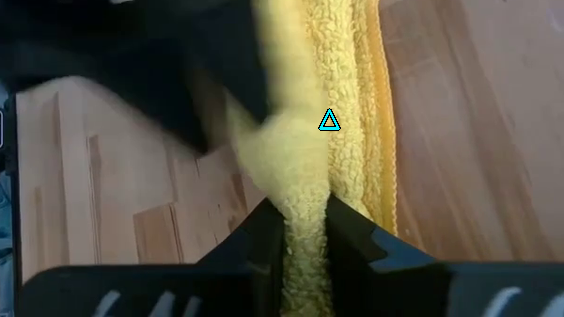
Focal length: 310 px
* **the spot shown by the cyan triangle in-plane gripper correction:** 1 centimeter right and 3 centimeters up
